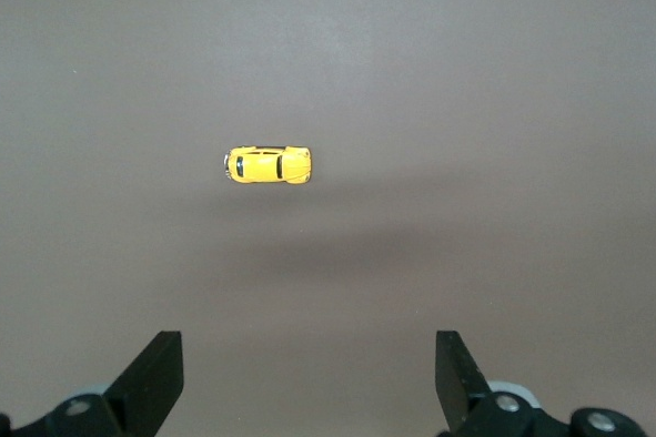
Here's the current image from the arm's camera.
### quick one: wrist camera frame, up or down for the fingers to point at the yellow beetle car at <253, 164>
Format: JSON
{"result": "up"}

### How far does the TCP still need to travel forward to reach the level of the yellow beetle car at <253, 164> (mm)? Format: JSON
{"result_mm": 376}

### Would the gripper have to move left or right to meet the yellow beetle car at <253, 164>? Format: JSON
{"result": "left"}

